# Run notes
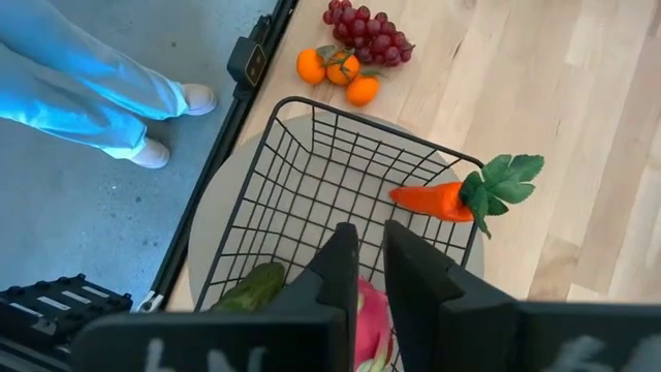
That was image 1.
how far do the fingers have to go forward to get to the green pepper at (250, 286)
Around 19 cm.
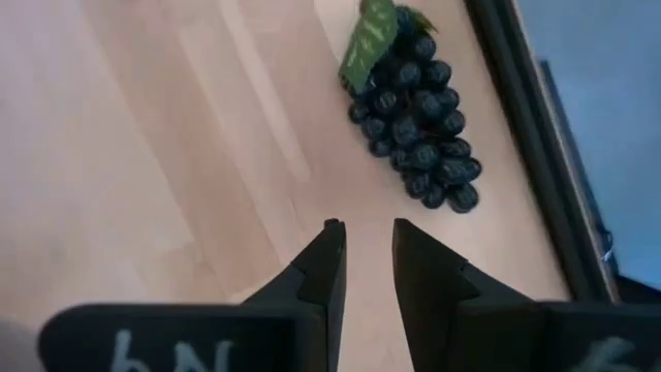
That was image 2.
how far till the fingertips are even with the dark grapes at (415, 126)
Around 10 cm.
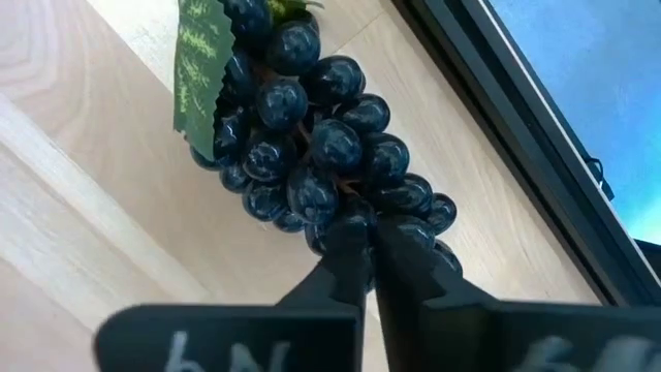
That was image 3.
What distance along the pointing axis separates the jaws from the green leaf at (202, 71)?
Around 1 cm.
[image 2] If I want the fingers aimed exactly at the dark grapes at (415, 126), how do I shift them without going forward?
4 cm right / 2 cm up.
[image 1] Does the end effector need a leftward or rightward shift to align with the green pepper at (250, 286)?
Left.
